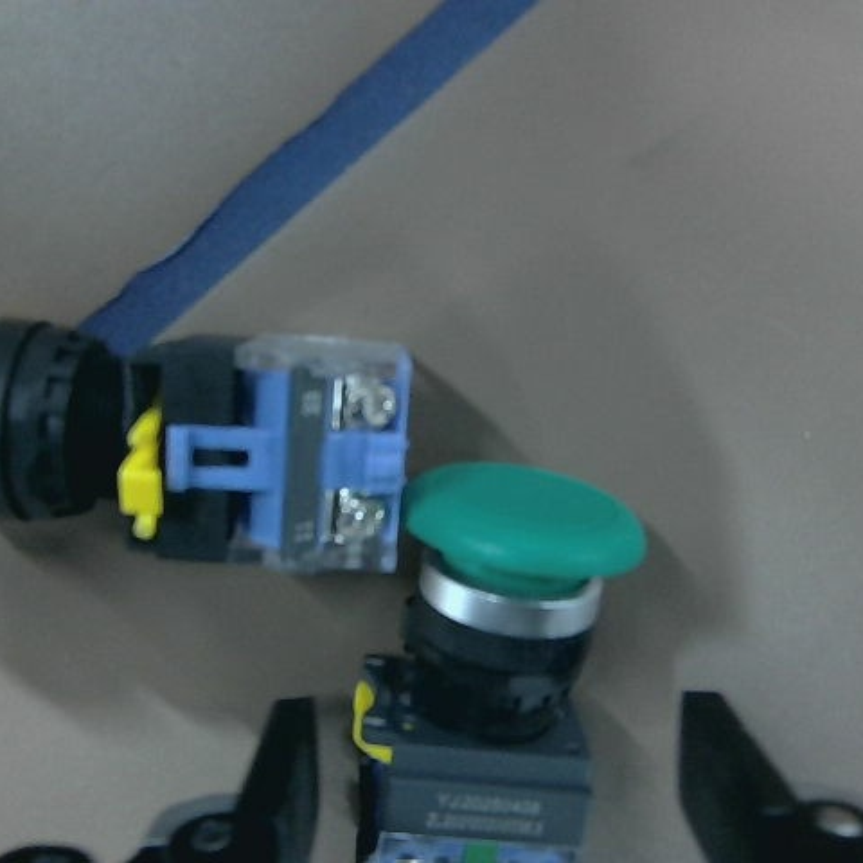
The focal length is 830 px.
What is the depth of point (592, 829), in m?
0.166
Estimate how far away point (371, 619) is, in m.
0.155
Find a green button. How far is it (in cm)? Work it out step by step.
Location: (522, 531)
Endpoints: (406, 512), (644, 552)
Apparent span = √((644 - 406)² + (552 - 512)²) = 241 px
Physical span ≈ 3.6 cm
Distance = focal length · physical span / apparent span = 830 · 3.6 / 241 = 12.4 cm
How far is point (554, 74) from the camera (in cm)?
14.0
